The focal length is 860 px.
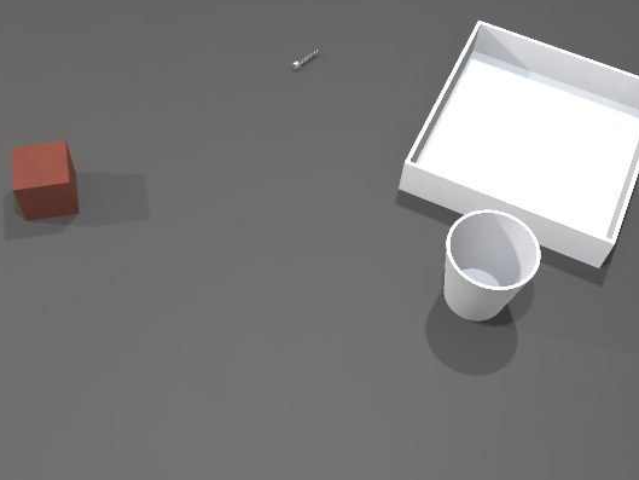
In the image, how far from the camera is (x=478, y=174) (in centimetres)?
92.1

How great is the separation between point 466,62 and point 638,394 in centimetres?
42.7

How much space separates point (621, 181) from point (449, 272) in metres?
0.267

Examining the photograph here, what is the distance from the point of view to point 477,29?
0.980 meters

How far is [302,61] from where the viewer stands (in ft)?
3.255

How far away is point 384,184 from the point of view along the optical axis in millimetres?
911

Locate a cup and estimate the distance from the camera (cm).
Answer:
(487, 261), 84.4 cm

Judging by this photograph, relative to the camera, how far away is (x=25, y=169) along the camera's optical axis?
2.726 ft

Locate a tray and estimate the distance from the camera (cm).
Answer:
(536, 140), 95.1 cm

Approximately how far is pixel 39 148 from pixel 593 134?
595 millimetres

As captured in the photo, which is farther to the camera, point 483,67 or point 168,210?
point 483,67

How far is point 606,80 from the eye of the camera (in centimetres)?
97.1

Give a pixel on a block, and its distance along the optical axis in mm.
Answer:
[45,180], 825 mm

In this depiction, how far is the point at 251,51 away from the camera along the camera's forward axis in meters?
1.006

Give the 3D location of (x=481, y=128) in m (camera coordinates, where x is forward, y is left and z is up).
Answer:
(0.956, -0.180, 0.123)

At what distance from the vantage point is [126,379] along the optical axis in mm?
776

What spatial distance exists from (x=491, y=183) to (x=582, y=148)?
119 millimetres

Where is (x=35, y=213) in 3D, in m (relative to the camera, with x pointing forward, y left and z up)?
(0.855, 0.285, 0.027)
